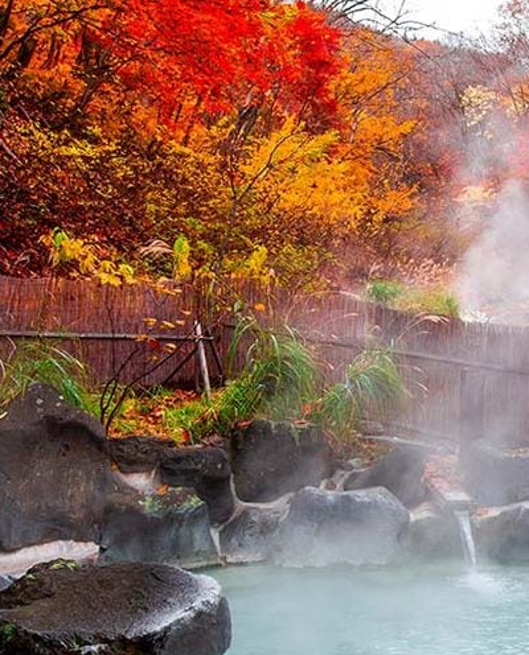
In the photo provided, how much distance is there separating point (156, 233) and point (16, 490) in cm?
642

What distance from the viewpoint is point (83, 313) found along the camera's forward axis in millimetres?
8086

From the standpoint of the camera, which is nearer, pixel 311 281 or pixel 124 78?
pixel 311 281

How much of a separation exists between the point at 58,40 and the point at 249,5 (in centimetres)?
391

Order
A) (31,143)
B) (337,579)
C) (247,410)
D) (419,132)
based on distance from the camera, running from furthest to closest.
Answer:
(419,132)
(31,143)
(247,410)
(337,579)

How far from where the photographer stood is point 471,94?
22404mm

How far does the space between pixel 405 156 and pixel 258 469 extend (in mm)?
17522

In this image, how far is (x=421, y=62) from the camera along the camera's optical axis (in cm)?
2526

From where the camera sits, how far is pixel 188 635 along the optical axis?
368cm

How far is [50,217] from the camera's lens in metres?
11.2

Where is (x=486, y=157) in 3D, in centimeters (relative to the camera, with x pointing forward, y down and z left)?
(2261, -424, -556)

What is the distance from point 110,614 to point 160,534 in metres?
2.93

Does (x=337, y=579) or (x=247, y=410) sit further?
(x=247, y=410)

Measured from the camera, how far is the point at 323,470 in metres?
7.55

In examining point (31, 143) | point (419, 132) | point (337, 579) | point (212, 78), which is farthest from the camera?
point (419, 132)

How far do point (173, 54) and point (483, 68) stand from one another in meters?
14.7

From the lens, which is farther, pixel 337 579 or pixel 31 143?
pixel 31 143

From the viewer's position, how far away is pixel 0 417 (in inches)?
247

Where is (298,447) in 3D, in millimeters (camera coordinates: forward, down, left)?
(7439, 997, -283)

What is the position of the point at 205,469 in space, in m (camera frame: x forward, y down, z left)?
(7.01, 1.11, 0.46)

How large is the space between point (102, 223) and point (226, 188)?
190 cm

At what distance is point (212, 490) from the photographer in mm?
7033

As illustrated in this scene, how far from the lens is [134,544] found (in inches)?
254
